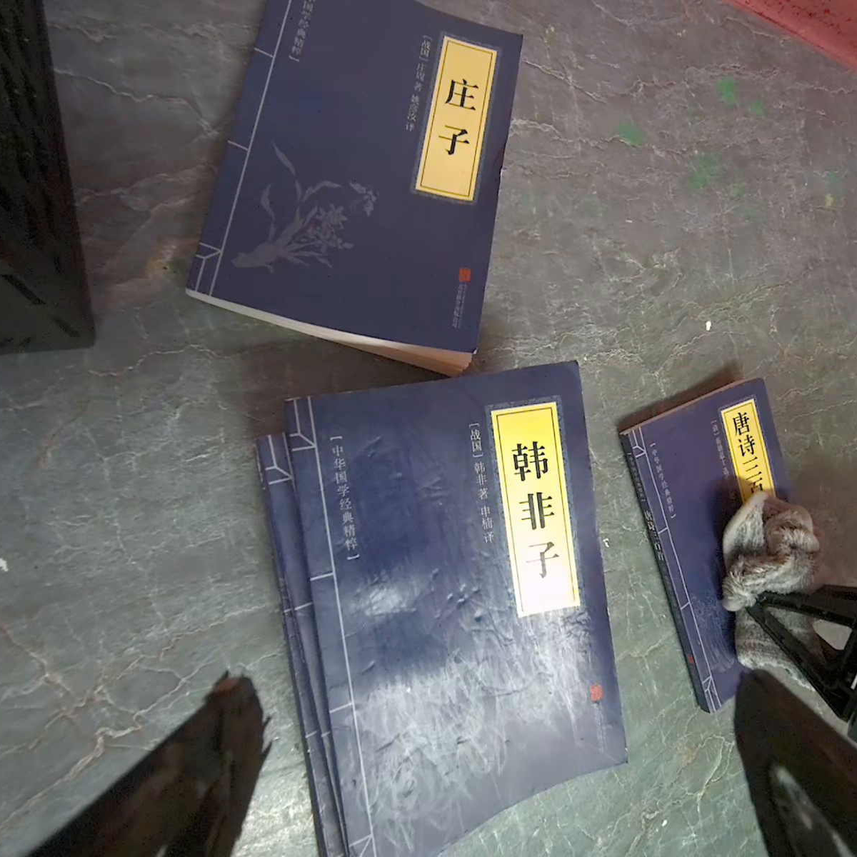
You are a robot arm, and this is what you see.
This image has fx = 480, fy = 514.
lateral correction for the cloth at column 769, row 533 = right
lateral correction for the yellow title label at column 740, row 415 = right
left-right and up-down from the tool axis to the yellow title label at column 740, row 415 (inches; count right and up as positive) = (7.1, -2.7)
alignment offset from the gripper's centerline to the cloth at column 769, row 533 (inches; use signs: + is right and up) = (7.4, -5.0)
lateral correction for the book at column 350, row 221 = left
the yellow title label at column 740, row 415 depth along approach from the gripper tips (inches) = 10.4
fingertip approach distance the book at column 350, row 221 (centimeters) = 19.5
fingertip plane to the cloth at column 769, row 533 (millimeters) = 206
